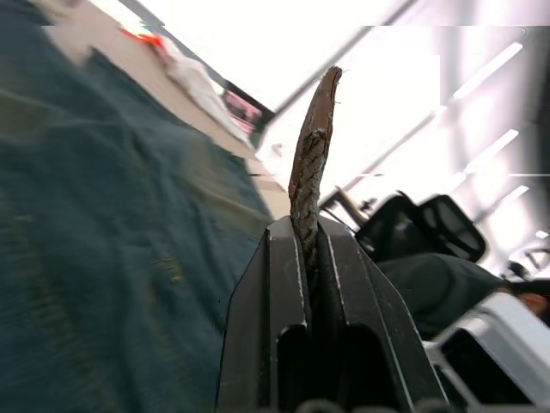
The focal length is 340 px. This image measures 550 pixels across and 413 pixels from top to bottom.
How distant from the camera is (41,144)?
0.206 meters

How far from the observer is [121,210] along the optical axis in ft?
0.724

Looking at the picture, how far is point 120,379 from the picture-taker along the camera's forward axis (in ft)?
0.472

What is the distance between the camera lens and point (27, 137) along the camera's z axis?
7.96 inches

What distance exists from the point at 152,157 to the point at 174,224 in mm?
75

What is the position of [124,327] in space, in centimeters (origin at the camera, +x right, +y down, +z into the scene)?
(-7.1, 5.9, 16.2)

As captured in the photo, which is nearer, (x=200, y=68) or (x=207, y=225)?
(x=207, y=225)

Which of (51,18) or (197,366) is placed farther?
(51,18)

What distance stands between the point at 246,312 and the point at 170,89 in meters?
0.556

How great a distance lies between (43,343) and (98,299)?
1.32 inches

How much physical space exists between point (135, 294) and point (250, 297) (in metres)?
0.137

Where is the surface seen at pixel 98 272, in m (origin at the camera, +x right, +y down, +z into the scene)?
(-0.090, 0.035, 0.173)

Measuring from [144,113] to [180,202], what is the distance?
0.149 meters

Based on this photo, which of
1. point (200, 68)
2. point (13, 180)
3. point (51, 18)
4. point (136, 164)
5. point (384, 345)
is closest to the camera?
point (384, 345)

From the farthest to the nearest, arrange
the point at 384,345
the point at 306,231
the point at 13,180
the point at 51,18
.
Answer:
1. the point at 51,18
2. the point at 13,180
3. the point at 306,231
4. the point at 384,345

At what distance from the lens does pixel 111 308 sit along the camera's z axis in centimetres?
16.4

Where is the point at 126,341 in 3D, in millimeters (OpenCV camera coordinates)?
(-68, 64, 158)

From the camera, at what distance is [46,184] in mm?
188

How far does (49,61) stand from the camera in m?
0.286

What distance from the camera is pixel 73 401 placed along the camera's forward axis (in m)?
0.124

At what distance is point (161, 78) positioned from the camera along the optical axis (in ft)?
1.804

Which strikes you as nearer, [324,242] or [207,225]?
[324,242]

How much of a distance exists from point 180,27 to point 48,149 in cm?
78.9
